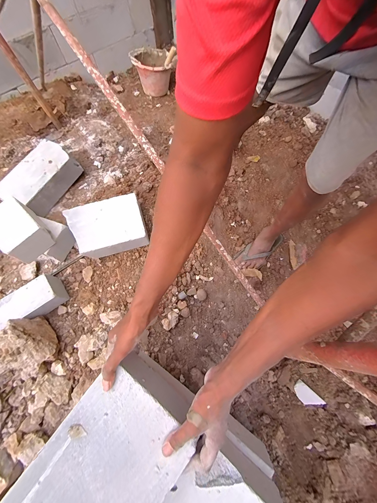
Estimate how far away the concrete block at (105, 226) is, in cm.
82.7
